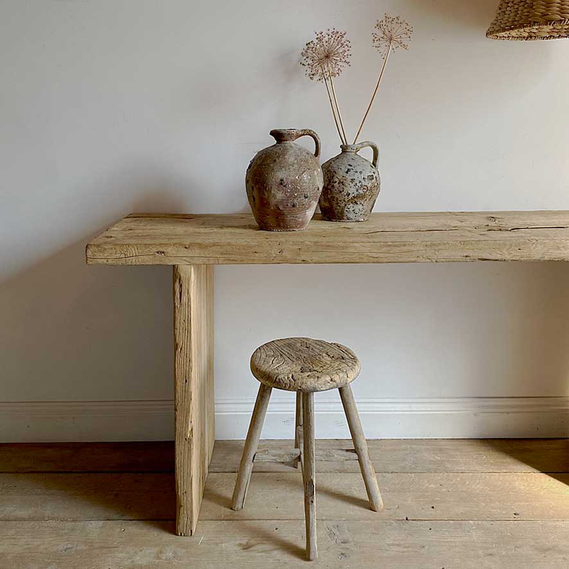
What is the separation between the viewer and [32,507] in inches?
76.5

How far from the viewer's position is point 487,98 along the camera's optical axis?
2148 mm

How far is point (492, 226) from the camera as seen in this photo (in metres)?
1.86

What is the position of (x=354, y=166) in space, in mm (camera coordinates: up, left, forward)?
(328, -193, 1912)

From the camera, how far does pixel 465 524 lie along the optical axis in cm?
186

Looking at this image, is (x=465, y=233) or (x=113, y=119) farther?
(x=113, y=119)

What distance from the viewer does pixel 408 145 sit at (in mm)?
2176

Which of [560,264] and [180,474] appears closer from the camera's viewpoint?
[180,474]

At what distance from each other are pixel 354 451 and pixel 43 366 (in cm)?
108

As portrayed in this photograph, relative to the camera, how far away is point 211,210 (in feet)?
7.22

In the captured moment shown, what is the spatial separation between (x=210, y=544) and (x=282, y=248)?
790mm

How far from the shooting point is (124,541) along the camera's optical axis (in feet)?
5.89

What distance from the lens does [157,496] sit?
2.01 metres

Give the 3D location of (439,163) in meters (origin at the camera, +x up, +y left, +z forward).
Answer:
(0.38, -0.49, 2.19)

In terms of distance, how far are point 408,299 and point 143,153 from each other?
98 cm

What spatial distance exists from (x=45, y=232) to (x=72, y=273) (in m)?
0.15

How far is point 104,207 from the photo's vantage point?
2.20m

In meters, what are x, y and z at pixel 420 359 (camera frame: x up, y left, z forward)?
(-0.25, -0.46, 2.33)

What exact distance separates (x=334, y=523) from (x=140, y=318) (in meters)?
0.91

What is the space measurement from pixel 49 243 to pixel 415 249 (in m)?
1.21
